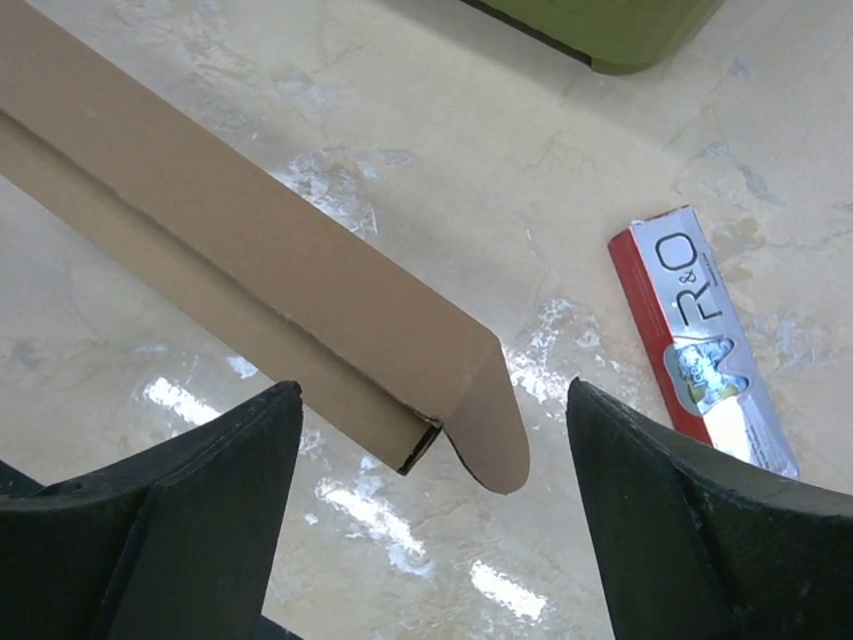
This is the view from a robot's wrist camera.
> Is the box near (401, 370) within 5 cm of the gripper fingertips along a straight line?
Yes.
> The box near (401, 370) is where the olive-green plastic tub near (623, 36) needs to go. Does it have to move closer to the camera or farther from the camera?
Closer.
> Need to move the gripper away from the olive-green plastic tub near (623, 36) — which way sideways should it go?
Left.
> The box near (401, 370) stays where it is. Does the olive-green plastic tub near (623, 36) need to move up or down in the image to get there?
Down.
